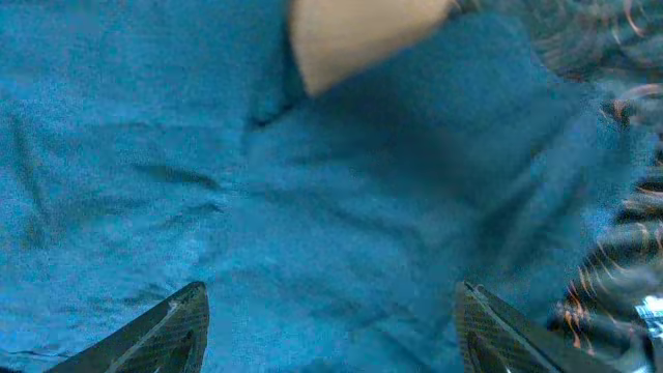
From the lens, the spot at (37,128) is about 10.5 inches away.
The camera is separated from the spot at (233,321) by 10.7 inches.
The spot at (145,160) lies at roughly 10.8 inches from the camera.
